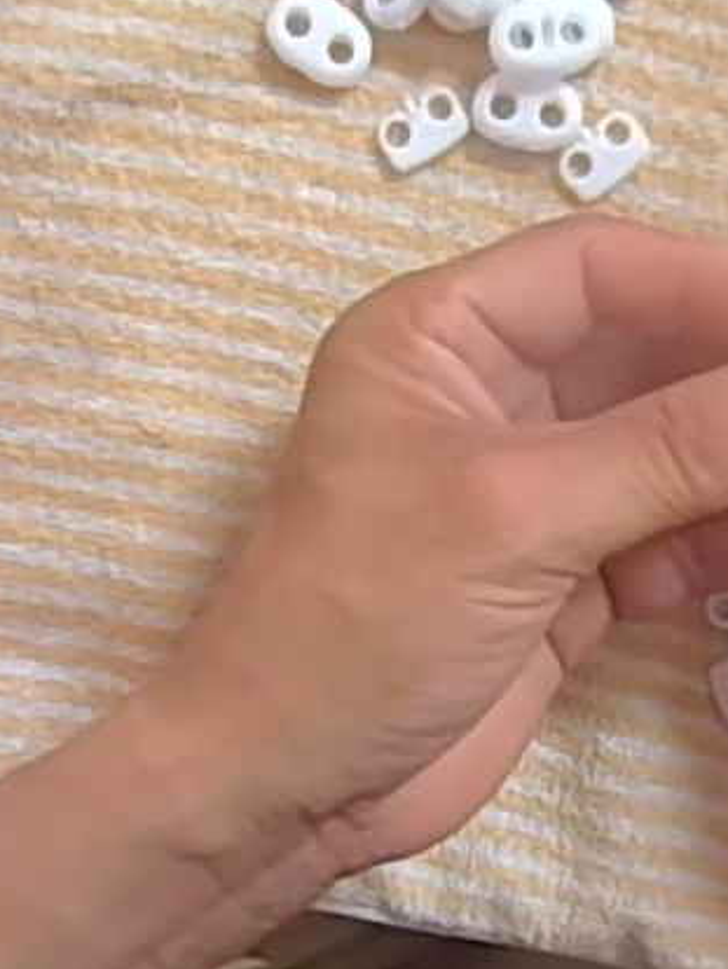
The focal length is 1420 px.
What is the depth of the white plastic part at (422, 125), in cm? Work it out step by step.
Endpoints: (381, 159), (459, 98)
Actual span ≈ 2.1 cm
Apparent span = sqrt((459 - 381)^2 + (159 - 98)^2) = 99 px
Distance from the camera = focal length * actual span / apparent span = 1420 * 2.1 / 99 = 30.1 cm
